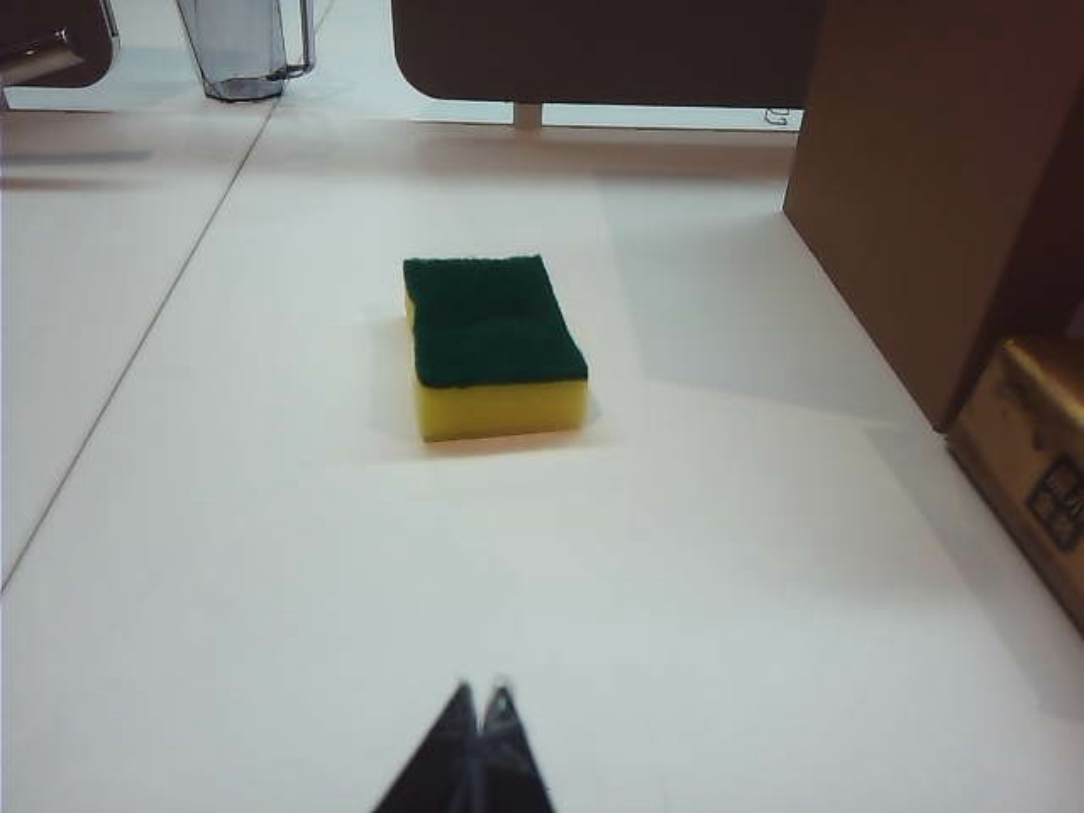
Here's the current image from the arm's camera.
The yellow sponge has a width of 2.7 in.
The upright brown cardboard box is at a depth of 13.0 in.
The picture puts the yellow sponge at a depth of 12.6 in.
